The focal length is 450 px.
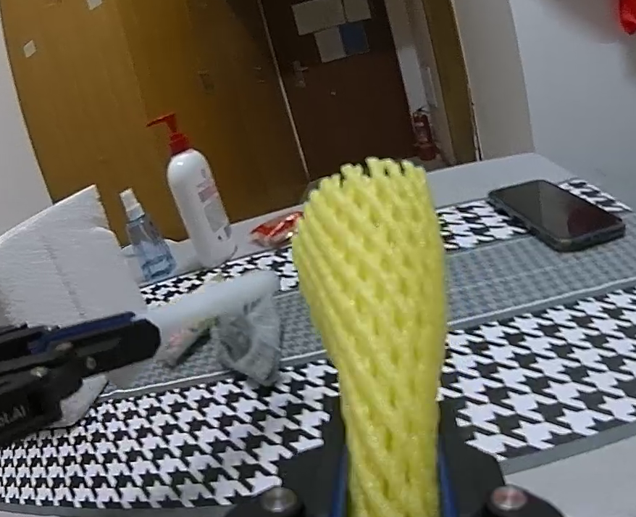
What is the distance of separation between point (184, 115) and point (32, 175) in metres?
0.710

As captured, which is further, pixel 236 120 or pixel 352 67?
pixel 352 67

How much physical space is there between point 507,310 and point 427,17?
278.7cm

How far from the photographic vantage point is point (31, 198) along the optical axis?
1.547m

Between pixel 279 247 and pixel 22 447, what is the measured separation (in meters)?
0.372

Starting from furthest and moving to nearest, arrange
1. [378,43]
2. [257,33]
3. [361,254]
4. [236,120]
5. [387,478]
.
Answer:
[378,43] → [257,33] → [236,120] → [361,254] → [387,478]

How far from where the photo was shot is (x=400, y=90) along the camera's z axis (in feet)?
12.312

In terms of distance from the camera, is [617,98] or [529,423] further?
[617,98]

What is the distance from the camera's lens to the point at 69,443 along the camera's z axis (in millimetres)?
309

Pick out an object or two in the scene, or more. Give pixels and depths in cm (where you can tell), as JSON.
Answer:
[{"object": "lotion pump bottle", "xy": [199, 206], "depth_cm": 52.7}, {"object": "phone", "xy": [558, 214], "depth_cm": 37.7}, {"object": "small spray bottle", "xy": [145, 235], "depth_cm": 58.6}, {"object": "yellow foam fruit net", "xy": [373, 315]}]

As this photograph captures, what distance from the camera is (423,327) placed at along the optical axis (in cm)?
10.5

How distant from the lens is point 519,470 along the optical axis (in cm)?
17.5

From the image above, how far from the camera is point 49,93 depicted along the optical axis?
147.8 centimetres

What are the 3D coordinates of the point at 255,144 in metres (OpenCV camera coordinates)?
(-0.417, -0.732, 2.792)

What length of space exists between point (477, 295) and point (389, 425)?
25.6cm

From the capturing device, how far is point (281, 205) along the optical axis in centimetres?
308.4

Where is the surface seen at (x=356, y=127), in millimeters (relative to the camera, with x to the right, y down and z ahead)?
(327, -1203, 3943)

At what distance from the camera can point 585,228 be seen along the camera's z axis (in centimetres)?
33.7
